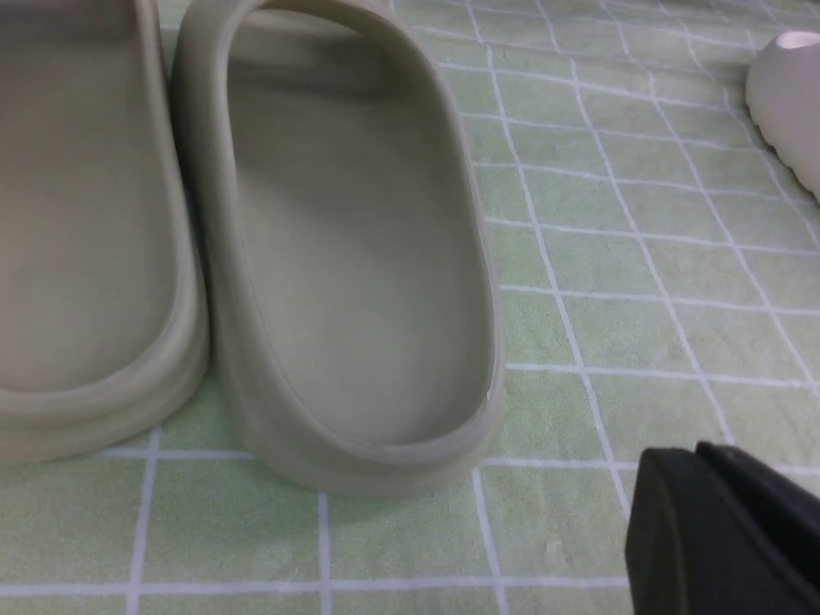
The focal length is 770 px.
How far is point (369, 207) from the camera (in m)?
0.279
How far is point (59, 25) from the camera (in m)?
0.288
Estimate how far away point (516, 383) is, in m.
0.267
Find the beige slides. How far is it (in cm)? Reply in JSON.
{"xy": [349, 257], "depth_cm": 26.4}
